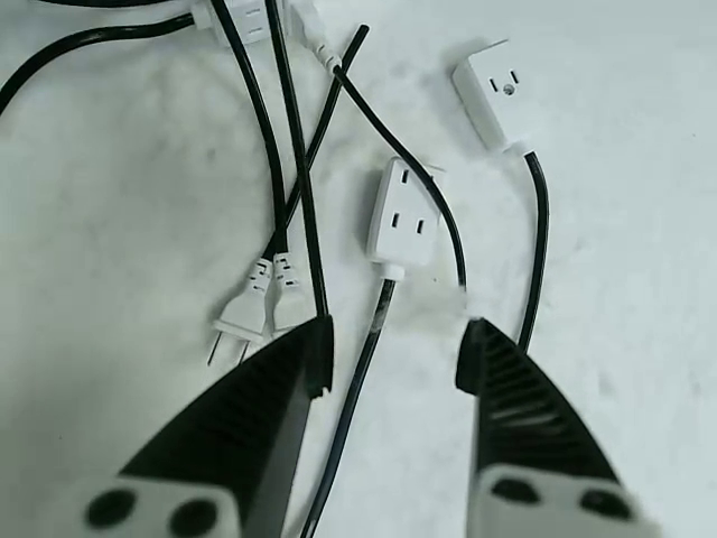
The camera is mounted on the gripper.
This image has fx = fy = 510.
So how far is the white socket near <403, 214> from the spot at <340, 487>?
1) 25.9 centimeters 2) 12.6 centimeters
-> 2)
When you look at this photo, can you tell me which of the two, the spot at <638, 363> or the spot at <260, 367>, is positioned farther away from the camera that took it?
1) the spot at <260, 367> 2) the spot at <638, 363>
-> 2)
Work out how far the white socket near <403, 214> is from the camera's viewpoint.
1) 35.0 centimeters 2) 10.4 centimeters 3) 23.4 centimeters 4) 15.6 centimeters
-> 3)
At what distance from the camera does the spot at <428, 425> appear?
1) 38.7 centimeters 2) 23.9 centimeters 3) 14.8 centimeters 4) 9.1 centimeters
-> 2)
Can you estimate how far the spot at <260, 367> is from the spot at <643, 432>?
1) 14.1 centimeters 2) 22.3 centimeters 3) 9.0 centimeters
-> 2)
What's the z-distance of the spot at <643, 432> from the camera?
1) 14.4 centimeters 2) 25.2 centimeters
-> 2)
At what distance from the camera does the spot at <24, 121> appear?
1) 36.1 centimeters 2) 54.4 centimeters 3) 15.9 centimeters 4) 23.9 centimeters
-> 4)
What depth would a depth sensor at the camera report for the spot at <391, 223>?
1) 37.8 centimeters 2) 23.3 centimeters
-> 2)
